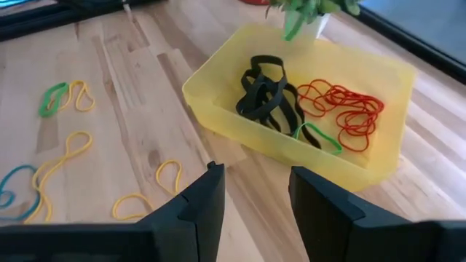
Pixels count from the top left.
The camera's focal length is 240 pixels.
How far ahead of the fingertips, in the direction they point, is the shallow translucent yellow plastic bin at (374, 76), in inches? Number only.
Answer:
10.8
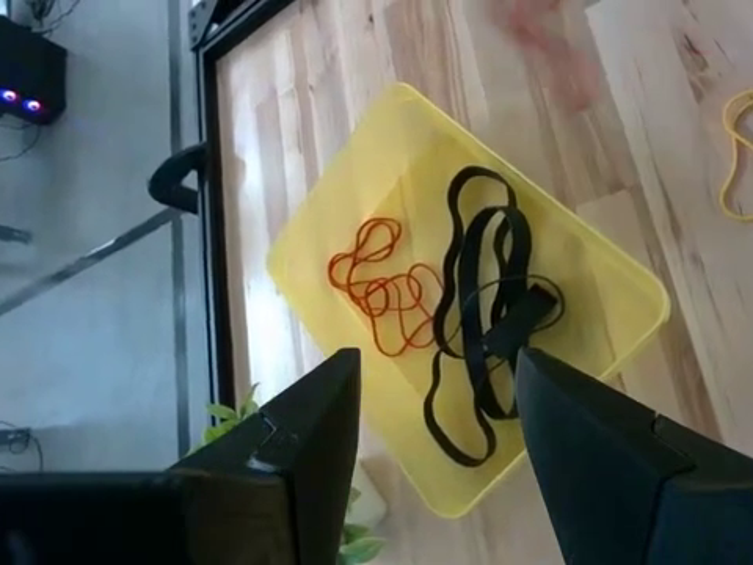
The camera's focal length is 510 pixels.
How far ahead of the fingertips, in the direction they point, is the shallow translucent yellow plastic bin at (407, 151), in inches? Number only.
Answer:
13.3
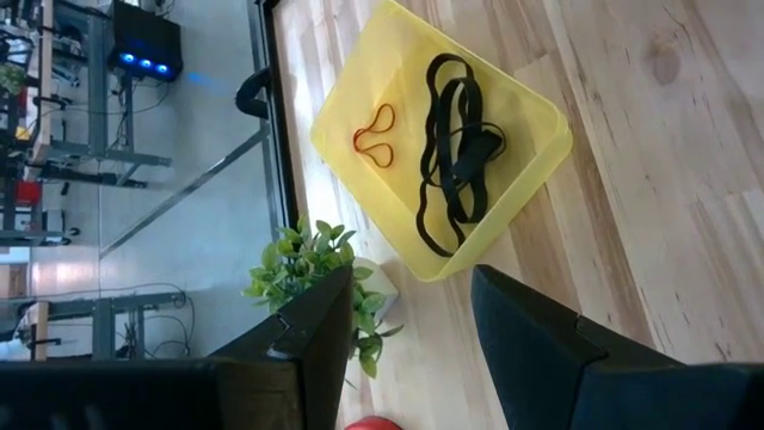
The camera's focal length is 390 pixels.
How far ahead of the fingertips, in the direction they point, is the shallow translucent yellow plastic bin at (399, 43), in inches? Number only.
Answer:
15.5
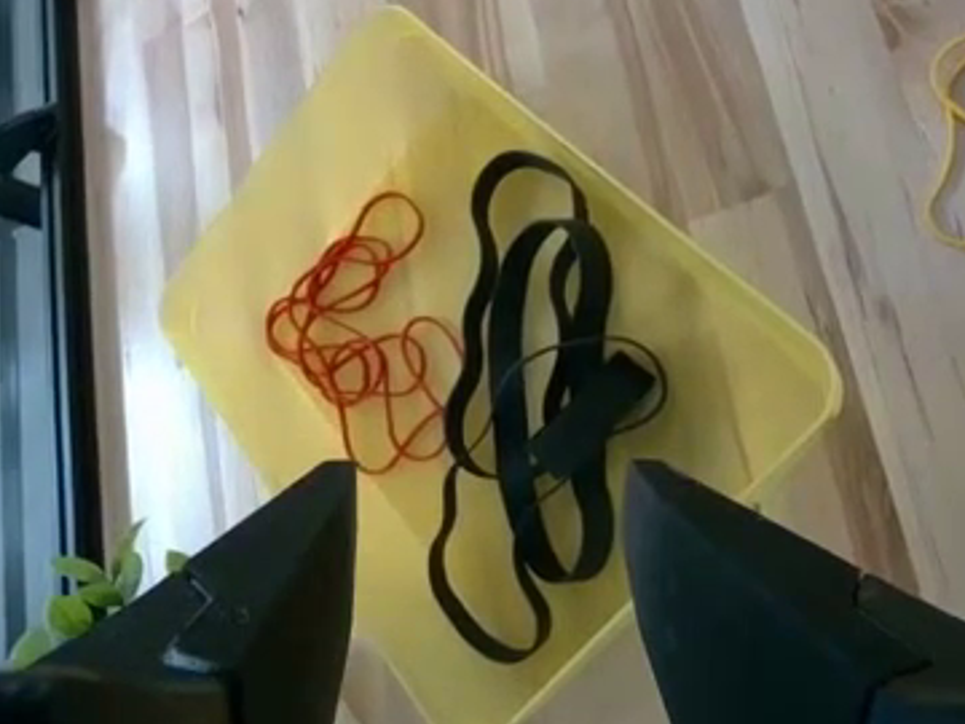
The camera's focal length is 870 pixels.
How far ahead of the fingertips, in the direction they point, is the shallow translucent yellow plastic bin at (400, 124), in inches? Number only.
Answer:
13.2
